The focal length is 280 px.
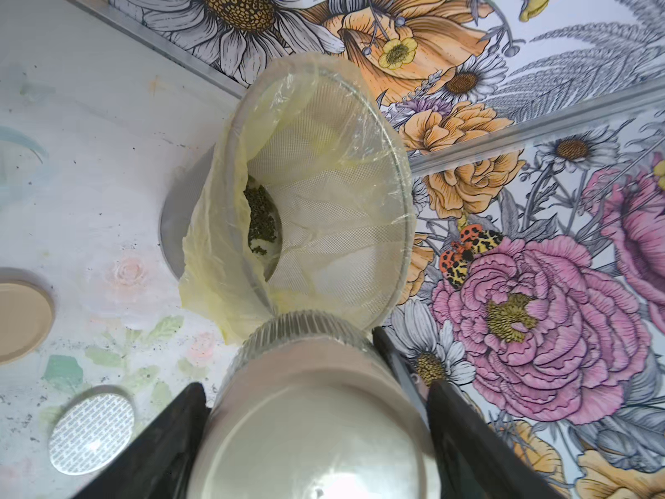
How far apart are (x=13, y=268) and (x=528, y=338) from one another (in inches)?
32.40

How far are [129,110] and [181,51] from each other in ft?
0.46

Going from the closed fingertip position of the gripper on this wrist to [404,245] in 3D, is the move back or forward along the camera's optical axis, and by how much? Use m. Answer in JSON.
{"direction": "forward", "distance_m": 0.277}

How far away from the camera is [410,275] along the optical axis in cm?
79.6

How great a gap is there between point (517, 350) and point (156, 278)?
0.69 m

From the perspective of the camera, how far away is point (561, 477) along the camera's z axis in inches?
20.89

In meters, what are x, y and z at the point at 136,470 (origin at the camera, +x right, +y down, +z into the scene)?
(-0.043, 0.046, 0.061)

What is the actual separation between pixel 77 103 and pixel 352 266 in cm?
41.4

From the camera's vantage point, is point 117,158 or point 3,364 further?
point 117,158

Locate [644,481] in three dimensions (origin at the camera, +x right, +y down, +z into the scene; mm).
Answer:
(482, 336, 467)

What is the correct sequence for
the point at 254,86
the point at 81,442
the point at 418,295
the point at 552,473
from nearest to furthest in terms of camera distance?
the point at 254,86 < the point at 81,442 < the point at 552,473 < the point at 418,295

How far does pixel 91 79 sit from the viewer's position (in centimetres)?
35.6

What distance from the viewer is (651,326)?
0.48 metres

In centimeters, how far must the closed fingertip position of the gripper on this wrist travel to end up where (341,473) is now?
2.1

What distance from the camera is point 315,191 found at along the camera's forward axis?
45.1 centimetres

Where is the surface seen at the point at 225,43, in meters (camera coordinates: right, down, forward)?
(-0.177, -0.319, 0.446)

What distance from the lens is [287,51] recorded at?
46.4 cm

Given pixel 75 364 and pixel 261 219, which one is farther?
pixel 261 219

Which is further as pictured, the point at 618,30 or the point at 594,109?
the point at 594,109

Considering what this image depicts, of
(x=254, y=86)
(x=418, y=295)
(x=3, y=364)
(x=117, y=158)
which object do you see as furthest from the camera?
(x=418, y=295)

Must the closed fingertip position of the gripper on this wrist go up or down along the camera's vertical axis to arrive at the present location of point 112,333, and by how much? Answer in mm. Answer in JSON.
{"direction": "down", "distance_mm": 55}

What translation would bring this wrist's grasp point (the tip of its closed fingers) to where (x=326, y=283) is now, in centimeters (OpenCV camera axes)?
(-0.5, -0.3, 30.4)

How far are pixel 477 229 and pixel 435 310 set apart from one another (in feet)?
0.70

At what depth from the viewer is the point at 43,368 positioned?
1.010 feet

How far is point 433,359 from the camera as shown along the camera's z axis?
0.72 m

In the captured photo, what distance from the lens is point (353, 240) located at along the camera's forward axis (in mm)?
411

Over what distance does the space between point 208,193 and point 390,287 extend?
23.5 centimetres
